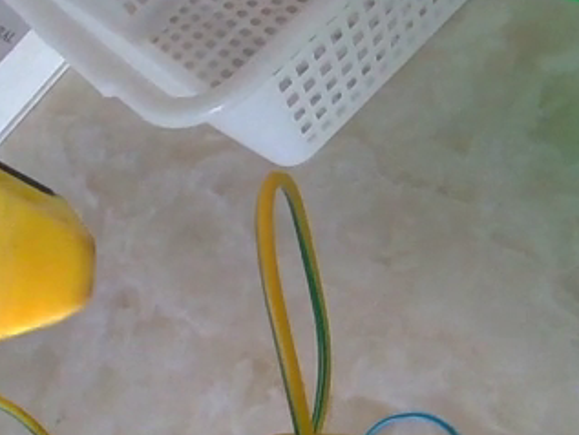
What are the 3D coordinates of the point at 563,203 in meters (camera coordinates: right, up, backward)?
(0.121, 0.006, -0.314)

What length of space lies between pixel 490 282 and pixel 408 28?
13.4cm

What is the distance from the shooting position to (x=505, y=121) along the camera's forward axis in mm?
347

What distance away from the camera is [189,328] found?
0.363 meters

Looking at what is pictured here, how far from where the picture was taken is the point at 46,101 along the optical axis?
0.509 m

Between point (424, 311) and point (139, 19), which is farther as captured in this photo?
point (139, 19)

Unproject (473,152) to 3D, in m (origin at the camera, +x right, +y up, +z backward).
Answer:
(0.089, 0.031, -0.345)

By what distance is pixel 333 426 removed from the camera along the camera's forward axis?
0.307 metres

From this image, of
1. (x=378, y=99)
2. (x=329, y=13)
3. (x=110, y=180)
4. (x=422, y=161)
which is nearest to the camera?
(x=329, y=13)

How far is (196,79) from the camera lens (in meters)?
0.444

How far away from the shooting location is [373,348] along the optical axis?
0.317 m

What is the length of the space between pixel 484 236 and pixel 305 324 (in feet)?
0.299

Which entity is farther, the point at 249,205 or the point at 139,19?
the point at 139,19

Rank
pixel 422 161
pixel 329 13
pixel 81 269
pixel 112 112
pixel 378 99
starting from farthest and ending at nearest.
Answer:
pixel 112 112
pixel 378 99
pixel 422 161
pixel 329 13
pixel 81 269

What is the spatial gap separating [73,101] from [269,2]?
6.03 inches

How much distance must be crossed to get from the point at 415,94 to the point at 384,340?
13.6 cm

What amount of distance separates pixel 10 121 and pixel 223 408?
284mm

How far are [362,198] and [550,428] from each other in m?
0.140

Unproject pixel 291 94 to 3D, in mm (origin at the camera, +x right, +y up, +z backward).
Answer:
(1, 55, -320)

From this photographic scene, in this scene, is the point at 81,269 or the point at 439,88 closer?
the point at 81,269

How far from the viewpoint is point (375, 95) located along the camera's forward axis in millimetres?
389

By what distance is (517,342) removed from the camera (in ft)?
0.960

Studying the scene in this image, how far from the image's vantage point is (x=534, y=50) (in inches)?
14.19
